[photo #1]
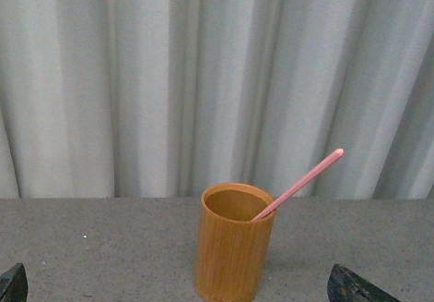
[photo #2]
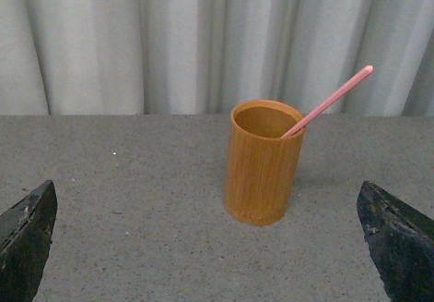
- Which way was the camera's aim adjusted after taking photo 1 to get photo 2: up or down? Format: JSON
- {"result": "down"}
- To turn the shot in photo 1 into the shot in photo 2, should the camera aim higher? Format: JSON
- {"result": "no"}
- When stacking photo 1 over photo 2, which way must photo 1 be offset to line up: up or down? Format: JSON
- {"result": "up"}
